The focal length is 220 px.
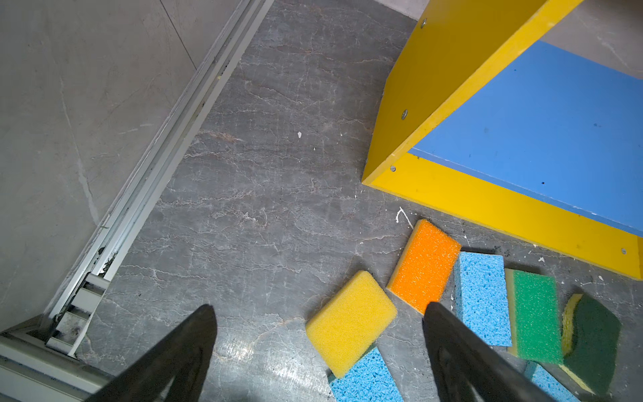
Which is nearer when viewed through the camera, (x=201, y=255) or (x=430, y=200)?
(x=201, y=255)

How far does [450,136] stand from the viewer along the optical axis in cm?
24.3

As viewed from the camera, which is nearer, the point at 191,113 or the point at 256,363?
the point at 256,363

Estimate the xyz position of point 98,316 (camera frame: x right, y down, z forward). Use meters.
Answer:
(-0.285, 0.150, 0.288)

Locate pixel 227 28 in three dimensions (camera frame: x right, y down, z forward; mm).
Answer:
(-190, -306, 454)

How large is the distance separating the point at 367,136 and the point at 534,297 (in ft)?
1.13

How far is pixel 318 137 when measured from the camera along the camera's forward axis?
0.38m

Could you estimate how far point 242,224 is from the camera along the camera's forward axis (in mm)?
335

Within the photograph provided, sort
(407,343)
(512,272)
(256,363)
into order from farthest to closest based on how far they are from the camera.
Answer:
(512,272) → (407,343) → (256,363)

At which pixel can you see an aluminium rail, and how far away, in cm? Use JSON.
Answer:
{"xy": [163, 156], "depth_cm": 35.7}

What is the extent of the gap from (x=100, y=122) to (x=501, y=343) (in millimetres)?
628

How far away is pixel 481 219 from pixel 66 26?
1.906 ft

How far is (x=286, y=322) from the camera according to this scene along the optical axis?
31.2cm

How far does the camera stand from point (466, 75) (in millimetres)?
148

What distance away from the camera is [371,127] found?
0.40 m

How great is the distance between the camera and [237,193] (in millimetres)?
344

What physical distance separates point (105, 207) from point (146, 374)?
0.42m

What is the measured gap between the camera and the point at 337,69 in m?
0.42
